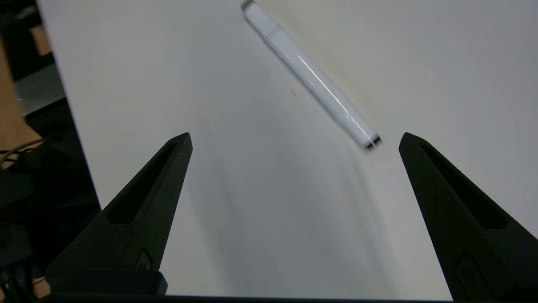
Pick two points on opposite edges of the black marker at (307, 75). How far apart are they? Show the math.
Real size ≈ 1.7 cm
Edge pixels: (301, 81), (317, 67)
Size in pixels = sqrt((317 - 301)^2 + (81 - 67)^2) = 21 px
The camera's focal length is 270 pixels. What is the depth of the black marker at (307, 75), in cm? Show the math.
Depth = focal length * real size / size in pixels = 270 * 1.7 / 21 = 21.9 cm
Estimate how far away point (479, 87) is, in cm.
22.1
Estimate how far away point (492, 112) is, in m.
0.217
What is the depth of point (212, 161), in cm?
23.1
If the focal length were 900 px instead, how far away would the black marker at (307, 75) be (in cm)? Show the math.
Depth = focal length * real size / size in pixels = 900 * 1.7 / 21 = 72.9 cm
